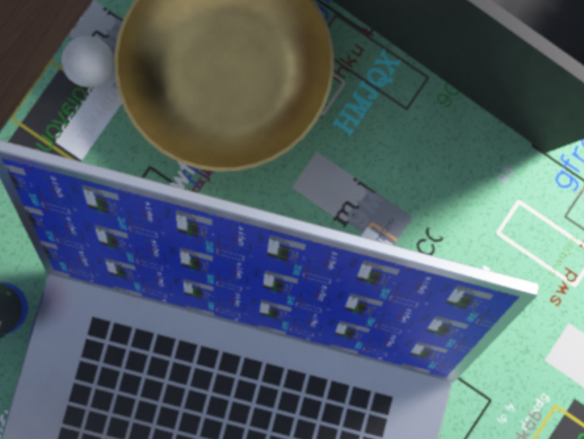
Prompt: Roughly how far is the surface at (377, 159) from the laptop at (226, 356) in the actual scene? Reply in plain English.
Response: Looks like 21.2 cm.

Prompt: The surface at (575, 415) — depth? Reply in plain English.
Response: 73.9 cm, roughly.

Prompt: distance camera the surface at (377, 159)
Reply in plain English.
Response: The surface at (377, 159) sits about 74.9 cm away.

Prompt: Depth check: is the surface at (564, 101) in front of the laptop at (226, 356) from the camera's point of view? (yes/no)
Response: Yes

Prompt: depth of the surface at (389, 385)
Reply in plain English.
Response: 73.3 cm, roughly.

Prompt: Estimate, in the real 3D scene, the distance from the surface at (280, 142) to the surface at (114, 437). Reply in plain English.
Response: Close to 28.3 cm.

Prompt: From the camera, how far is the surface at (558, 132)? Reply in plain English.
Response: I'd say 66.0 cm.

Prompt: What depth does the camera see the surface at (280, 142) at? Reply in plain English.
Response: Maybe 72.5 cm.

